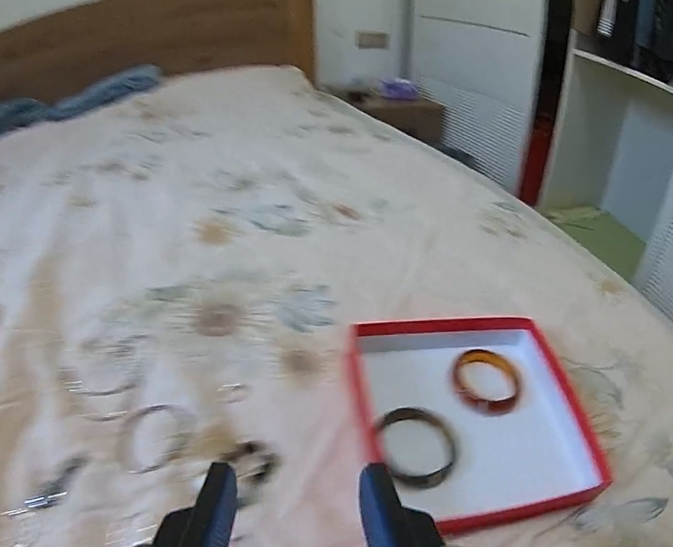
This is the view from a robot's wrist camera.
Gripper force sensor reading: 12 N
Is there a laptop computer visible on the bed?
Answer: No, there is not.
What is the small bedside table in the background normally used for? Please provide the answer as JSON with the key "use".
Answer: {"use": "holding items within reach of a person in bed"}
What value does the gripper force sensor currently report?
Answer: The gripper force sensor reports 12 N.
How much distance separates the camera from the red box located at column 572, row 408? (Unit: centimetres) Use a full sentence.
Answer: From the lens, the red box located at column 572, row 408 is about 36.2 cm away.
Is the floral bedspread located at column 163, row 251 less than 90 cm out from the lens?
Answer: yes
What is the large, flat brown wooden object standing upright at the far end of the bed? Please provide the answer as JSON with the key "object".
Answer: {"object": "headboard"}
